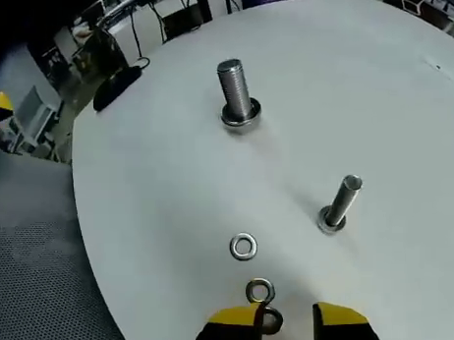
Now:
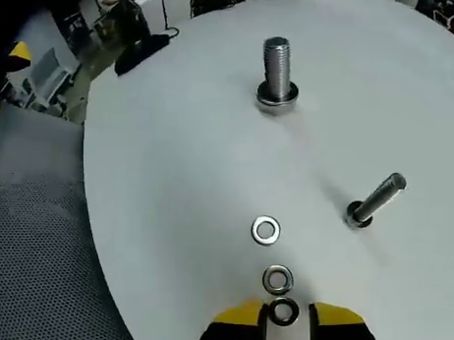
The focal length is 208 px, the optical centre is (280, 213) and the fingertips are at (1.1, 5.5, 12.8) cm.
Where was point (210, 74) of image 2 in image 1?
[180, 100]
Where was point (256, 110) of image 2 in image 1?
[224, 131]
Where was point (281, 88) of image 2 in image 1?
[243, 108]
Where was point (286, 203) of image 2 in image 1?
[261, 217]
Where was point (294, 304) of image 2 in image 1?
[277, 312]
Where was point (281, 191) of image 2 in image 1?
[254, 206]
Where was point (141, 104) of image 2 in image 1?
[121, 138]
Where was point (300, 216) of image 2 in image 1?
[274, 228]
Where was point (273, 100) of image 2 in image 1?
[237, 120]
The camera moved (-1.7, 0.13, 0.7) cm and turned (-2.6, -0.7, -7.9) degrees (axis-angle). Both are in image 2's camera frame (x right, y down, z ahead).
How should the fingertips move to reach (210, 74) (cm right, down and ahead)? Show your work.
Match in image 1: (180, 100)
Lens distortion: too large to triangulate
Depth by eye ~ 18.9 cm
Right of the camera ~ -8.0 cm
Down from the camera ~ -16.0 cm
From the fingertips = (right, down, depth) - fingertips = (-8.0, -16.0, 18.9) - (1.1, 5.5, 12.8) = (-9.1, -21.5, 6.1) cm
Between the fingers? no
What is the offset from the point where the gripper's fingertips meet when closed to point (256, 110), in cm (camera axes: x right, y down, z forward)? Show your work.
Match in image 1: (224, 131)
Lens distortion: too large to triangulate
Depth by eye ~ 16.8 cm
Right of the camera ~ -2.1 cm
Down from the camera ~ -9.2 cm
From the fingertips = (right, down, depth) - fingertips = (-2.1, -9.2, 16.8) - (1.1, 5.5, 12.8) = (-3.2, -14.7, 4.0) cm
Between the fingers? no
